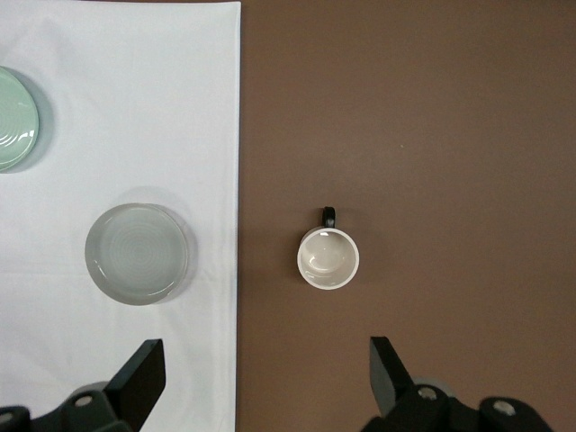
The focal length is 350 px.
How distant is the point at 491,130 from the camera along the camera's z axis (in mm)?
590

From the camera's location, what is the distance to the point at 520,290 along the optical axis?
2.004ft

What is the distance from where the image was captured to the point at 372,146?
0.601 m

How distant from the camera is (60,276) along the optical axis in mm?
638

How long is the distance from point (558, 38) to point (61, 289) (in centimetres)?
97.3

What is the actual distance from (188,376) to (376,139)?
551 mm

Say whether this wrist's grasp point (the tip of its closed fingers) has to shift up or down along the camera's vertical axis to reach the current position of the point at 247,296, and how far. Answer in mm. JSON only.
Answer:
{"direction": "down", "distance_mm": 83}

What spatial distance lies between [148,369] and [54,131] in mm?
645

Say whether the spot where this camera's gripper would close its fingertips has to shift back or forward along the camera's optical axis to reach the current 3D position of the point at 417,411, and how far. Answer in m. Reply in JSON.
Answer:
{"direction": "back", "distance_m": 0.068}

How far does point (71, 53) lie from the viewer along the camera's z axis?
60.5 cm

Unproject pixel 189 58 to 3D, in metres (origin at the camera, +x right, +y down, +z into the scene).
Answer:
(-0.174, -0.276, 0.599)

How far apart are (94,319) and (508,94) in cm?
83.9

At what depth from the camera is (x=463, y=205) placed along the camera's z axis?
1.977 ft

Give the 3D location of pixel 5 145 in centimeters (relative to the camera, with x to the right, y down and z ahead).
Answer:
(-50.5, -12.8, 61.2)

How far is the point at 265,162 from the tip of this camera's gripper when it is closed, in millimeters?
474

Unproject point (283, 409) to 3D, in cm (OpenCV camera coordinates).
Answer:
(-1.4, 35.9, 64.5)

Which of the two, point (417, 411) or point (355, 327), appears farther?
point (355, 327)

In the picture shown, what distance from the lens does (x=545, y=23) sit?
0.574m

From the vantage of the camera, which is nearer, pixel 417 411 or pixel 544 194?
pixel 417 411

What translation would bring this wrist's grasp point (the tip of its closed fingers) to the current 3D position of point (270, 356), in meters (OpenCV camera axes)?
(-0.026, 0.196, 0.474)

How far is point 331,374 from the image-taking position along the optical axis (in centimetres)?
63.7

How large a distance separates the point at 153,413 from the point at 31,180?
488 mm

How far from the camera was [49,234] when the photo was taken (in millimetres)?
633

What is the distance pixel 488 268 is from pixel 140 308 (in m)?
0.630
